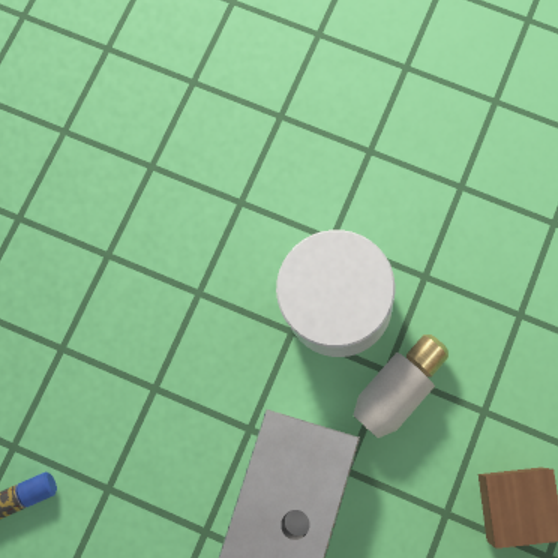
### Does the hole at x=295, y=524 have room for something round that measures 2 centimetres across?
no

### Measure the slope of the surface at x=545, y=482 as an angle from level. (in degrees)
~0 degrees

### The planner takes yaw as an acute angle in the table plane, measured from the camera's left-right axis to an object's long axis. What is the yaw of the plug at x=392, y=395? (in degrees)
~47 degrees

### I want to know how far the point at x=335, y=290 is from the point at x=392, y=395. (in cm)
~5 centimetres

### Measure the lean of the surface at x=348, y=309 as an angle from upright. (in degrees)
~90 degrees

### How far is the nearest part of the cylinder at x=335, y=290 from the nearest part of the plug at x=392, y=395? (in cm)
~1 centimetre

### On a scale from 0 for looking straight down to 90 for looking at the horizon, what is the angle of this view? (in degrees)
~12 degrees

